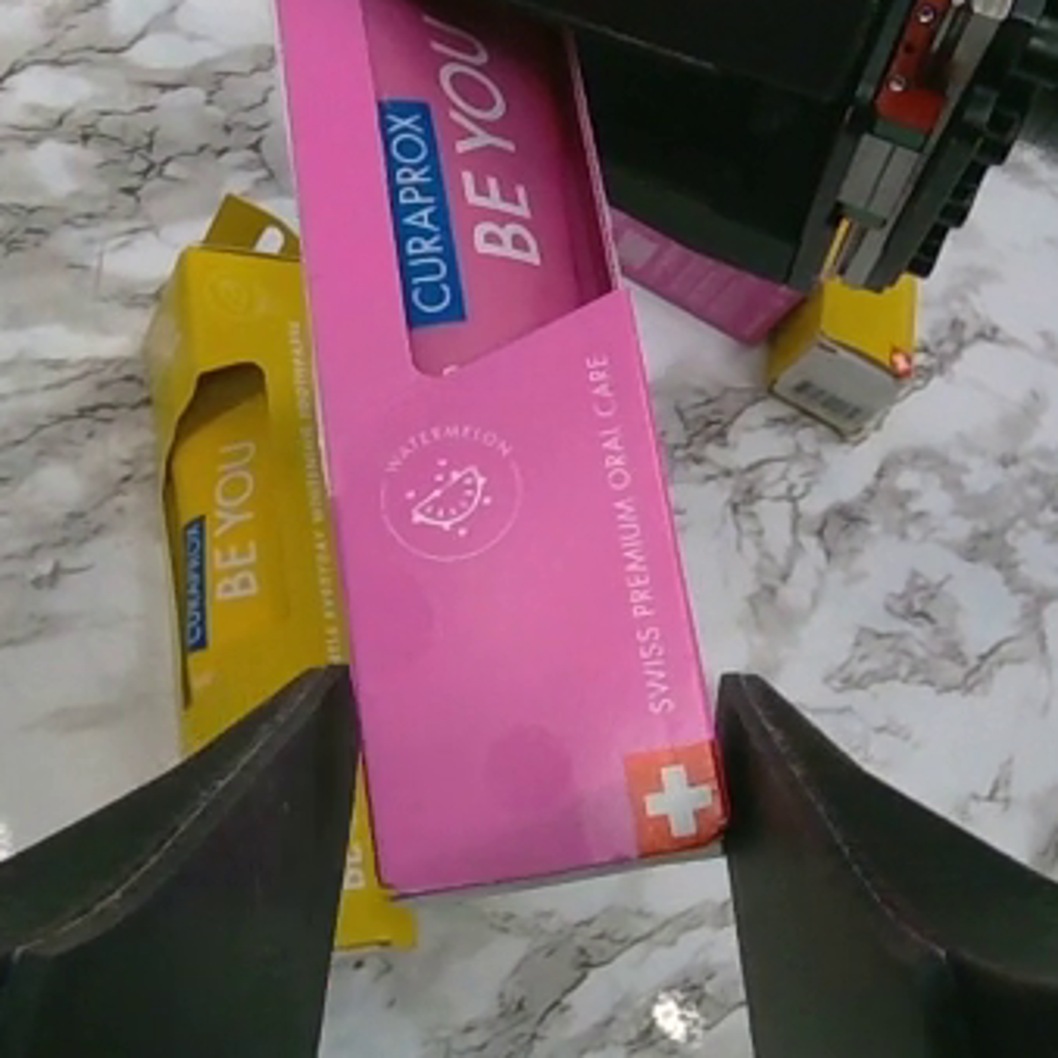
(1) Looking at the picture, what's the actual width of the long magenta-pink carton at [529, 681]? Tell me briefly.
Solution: Somewhere near 3.6cm.
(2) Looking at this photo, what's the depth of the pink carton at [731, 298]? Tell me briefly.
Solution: Roughly 39.4cm from the viewpoint.
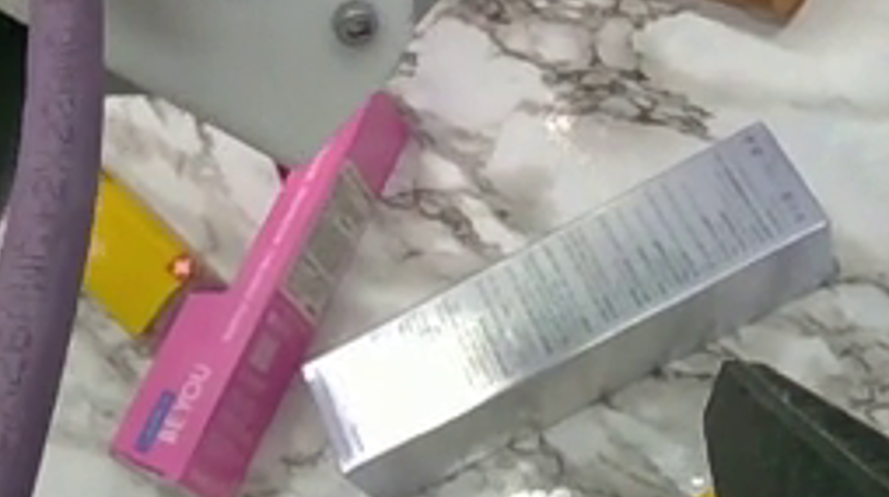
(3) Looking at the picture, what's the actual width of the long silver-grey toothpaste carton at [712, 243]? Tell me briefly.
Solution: Somewhere near 5.4cm.
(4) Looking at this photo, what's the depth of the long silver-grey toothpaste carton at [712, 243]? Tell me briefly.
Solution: Roughly 42.1cm from the viewpoint.
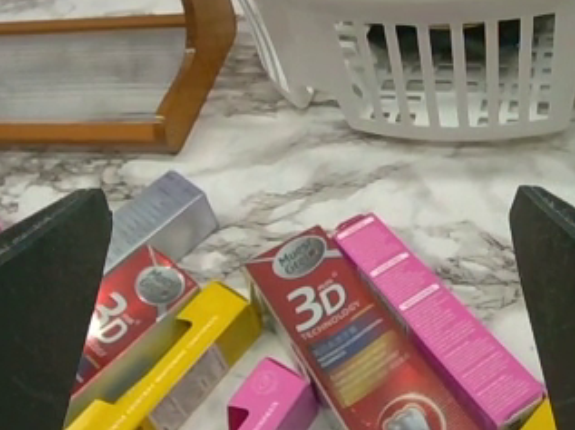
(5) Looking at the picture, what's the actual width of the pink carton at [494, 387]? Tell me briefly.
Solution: Somewhere near 3.5cm.
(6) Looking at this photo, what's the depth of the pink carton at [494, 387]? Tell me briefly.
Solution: Roughly 36.5cm from the viewpoint.
